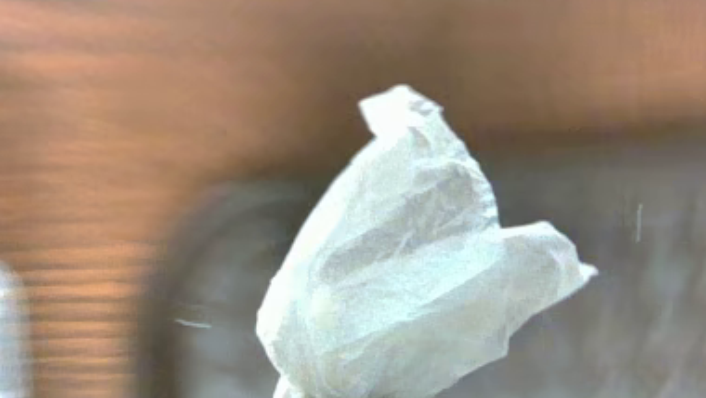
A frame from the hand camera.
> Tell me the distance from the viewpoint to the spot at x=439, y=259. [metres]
Depth: 0.117 m.
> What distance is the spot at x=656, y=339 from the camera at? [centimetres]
17.6 cm.
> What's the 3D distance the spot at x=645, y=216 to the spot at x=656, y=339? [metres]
Around 0.036 m, point to point.
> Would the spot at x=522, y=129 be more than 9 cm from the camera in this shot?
Yes
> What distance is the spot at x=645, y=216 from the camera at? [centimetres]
It's roughly 18.1 cm from the lens.
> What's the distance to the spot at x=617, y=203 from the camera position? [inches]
About 7.2 in.
